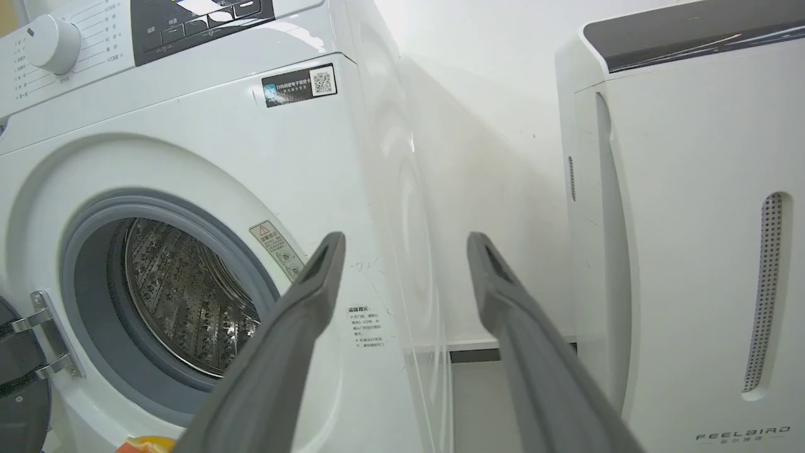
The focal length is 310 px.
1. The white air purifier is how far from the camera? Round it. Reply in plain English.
The distance from the camera to the white air purifier is 37 centimetres.
